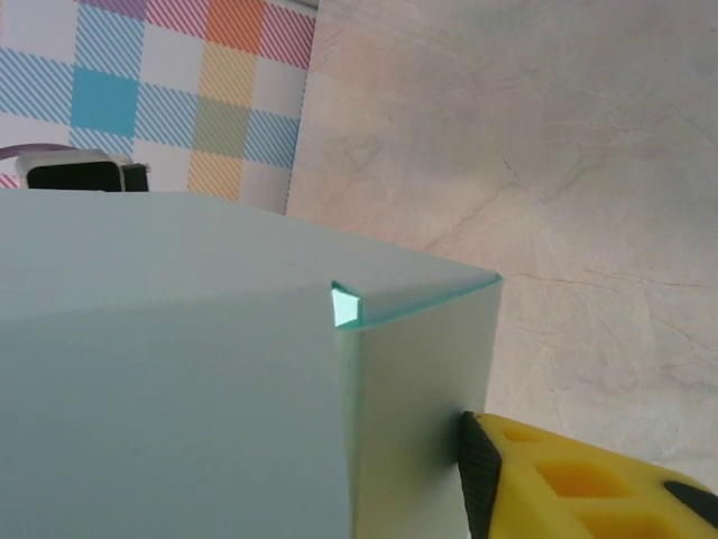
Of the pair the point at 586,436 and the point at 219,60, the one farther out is the point at 219,60.
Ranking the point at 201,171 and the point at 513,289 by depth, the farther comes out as the point at 201,171.
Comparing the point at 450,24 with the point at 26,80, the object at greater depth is the point at 26,80.
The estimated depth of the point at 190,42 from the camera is 27.6 inches.
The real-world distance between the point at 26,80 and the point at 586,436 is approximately 31.6 inches.
